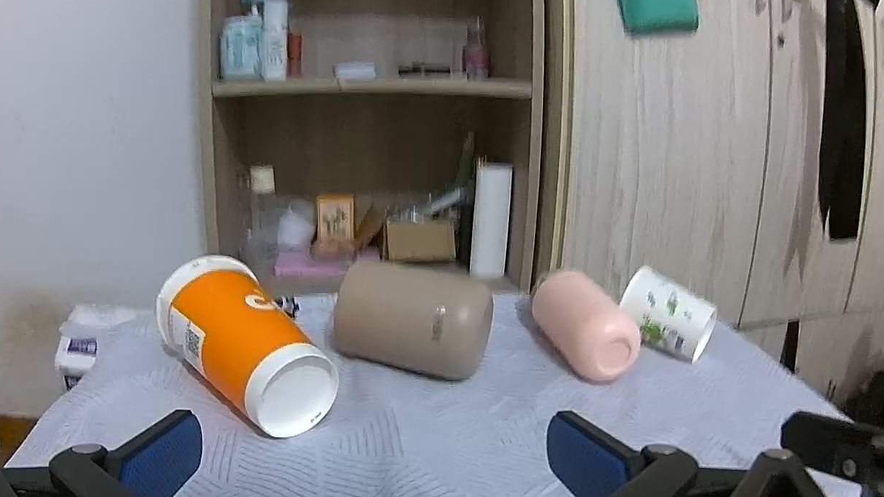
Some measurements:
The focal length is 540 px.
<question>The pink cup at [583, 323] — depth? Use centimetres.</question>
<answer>About 37.9 centimetres</answer>
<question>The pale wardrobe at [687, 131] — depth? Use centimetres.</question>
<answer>About 67.6 centimetres</answer>
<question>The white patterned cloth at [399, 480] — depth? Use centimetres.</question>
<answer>About 28.4 centimetres</answer>
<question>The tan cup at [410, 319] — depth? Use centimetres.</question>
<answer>About 37.1 centimetres</answer>
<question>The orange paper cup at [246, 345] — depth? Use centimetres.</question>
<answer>About 31.9 centimetres</answer>
